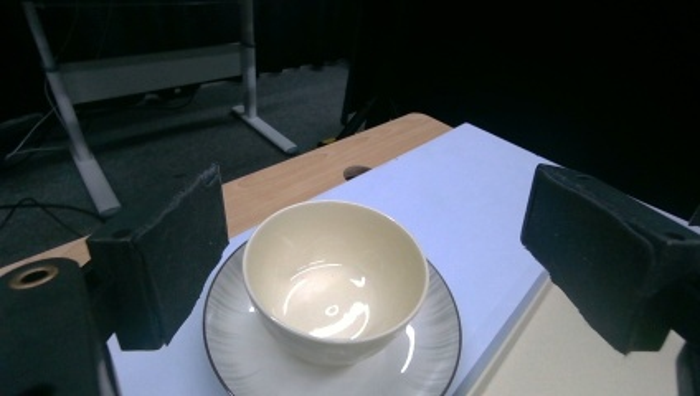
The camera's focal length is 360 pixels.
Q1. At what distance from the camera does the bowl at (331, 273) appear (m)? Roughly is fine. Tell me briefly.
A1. 0.31 metres.

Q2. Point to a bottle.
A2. No bottle in view, so I can't say.

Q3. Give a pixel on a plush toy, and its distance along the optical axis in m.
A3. There isn't a plush toy in this view.

